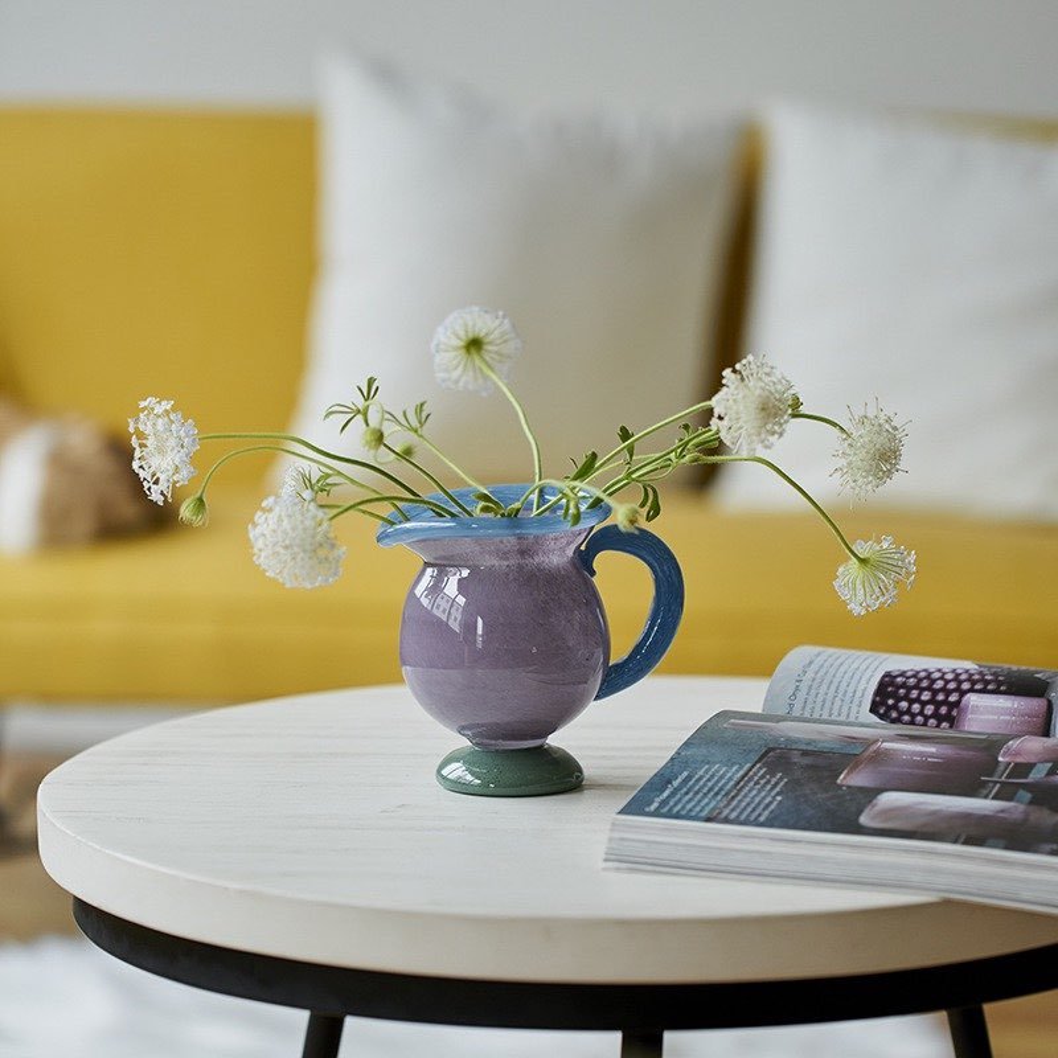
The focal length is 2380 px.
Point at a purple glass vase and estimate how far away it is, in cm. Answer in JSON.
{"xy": [519, 636], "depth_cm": 121.4}
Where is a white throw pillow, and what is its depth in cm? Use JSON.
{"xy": [520, 257], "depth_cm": 251.1}
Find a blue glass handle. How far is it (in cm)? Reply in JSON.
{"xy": [659, 603], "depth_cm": 130.6}
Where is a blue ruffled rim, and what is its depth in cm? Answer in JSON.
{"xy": [487, 521], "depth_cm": 121.5}
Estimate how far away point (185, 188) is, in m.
2.736
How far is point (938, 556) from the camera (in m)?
2.104
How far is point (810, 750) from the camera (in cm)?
122.3
